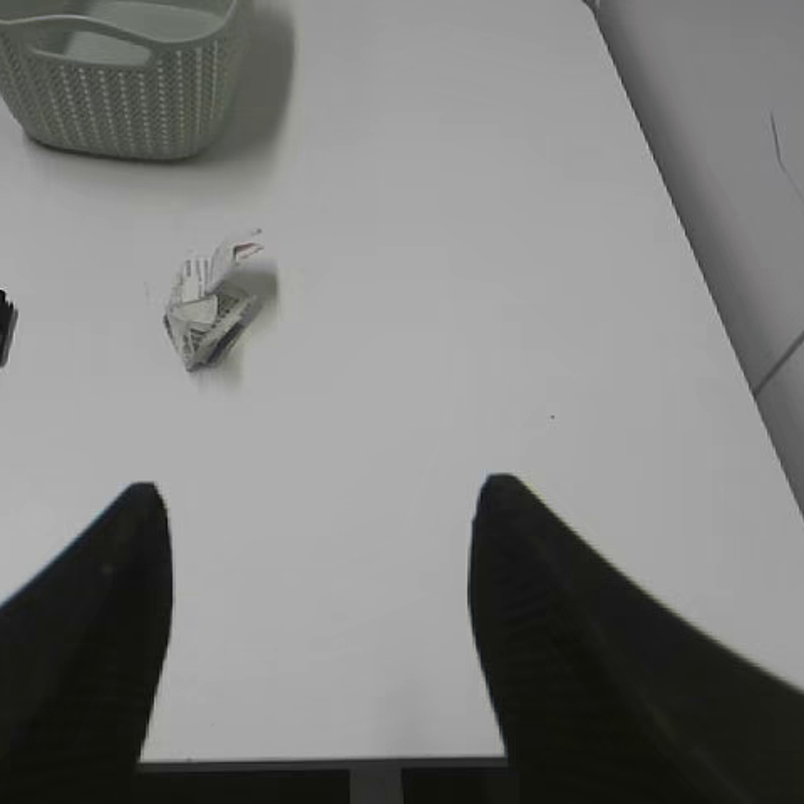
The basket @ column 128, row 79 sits 38.8 centimetres from the gripper's fingertips.
